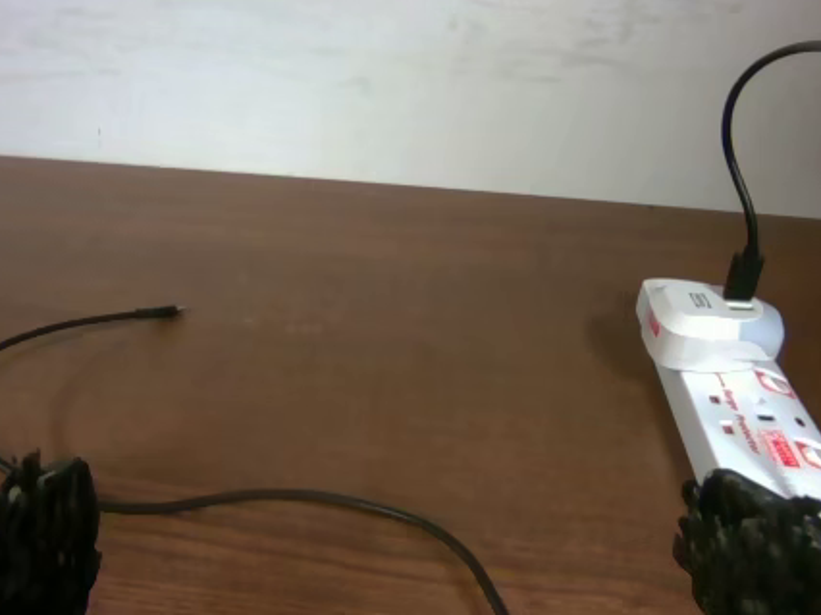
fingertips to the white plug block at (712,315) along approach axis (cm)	23.0
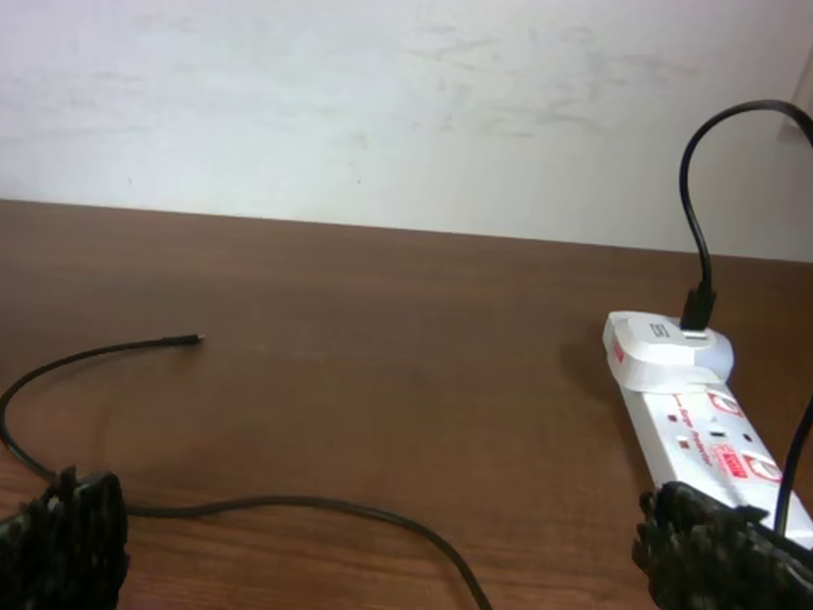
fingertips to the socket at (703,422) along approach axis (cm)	19.6
